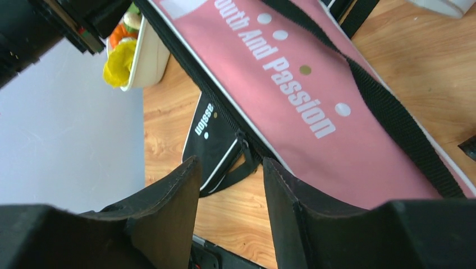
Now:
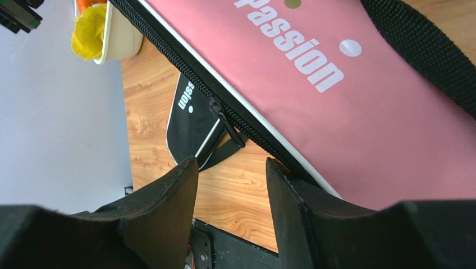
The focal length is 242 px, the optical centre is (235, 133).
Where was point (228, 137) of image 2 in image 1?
[240, 162]
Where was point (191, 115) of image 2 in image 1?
[206, 141]
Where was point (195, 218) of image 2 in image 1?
[204, 239]
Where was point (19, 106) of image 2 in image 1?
[50, 126]
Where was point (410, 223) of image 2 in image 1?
on the gripper
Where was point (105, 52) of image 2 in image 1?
[132, 81]
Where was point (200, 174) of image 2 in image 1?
[212, 196]
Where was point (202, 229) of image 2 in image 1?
[212, 250]
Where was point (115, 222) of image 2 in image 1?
on the gripper
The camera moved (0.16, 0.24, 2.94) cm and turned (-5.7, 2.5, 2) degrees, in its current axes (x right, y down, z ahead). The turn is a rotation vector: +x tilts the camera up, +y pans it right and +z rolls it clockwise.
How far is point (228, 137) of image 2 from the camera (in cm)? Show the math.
Same point in image 1: (240, 162)
Lens distortion: small
With the camera's turn undone = (240, 162) rotated by (5.7, -2.5, -2) degrees = (230, 138)
Disparity in x = 230 - 228 = 2 px, too small to triangulate
Depth by eye ≈ 32.4 cm
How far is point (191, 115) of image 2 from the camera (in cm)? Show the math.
Same point in image 1: (206, 141)
Lens distortion: small
With the camera's turn undone = (206, 141) rotated by (5.7, -2.5, -2) degrees = (195, 118)
Disparity in x = 195 - 191 = 4 px, too small to triangulate
Depth by eye ≈ 36.1 cm
